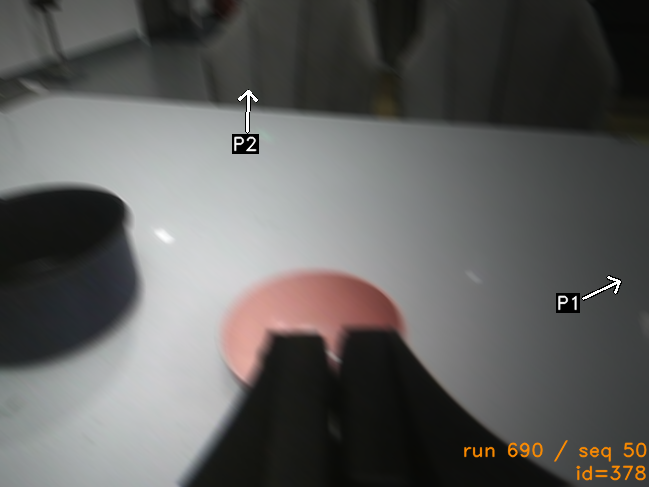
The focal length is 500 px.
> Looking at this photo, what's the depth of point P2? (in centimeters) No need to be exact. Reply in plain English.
The camera is 140cm from point P2.
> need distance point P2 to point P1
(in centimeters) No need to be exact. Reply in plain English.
I get 112cm.
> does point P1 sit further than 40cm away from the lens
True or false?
True.
